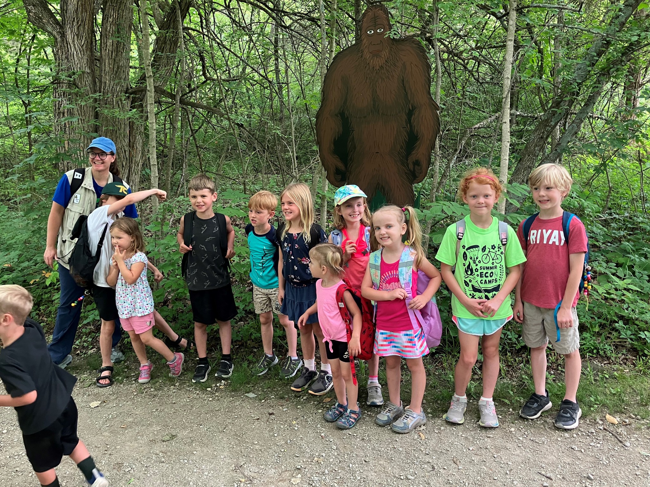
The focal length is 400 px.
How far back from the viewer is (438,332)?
9.02 ft

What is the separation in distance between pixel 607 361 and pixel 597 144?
91.5 inches

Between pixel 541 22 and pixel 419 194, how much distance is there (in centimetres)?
260

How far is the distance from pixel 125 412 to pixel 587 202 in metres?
5.03

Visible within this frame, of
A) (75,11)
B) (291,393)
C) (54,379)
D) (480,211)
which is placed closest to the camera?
(54,379)

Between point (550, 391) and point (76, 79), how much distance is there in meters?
5.94

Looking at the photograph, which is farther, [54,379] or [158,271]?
[158,271]

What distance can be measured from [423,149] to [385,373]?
6.47 feet

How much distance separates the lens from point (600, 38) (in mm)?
4355

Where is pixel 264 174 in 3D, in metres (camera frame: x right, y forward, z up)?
(-0.92, 6.14, 1.06)

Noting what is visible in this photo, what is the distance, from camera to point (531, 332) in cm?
274

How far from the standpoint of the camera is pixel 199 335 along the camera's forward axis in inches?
138

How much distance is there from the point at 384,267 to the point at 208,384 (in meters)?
1.87

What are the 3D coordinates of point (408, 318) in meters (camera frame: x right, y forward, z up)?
(0.55, 2.65, -0.49)

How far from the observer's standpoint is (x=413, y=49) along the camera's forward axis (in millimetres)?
3422

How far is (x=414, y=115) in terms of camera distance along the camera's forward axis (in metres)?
3.52

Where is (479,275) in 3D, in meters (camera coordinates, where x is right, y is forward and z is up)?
(1.00, 2.61, -0.20)

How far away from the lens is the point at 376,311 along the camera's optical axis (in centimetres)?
274

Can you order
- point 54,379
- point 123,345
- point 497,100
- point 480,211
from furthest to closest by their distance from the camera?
point 497,100
point 123,345
point 480,211
point 54,379

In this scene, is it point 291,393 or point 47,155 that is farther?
point 47,155

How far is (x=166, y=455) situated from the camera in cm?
259

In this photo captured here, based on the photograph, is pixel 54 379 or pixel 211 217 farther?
pixel 211 217

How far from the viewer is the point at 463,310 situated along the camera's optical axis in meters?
2.69
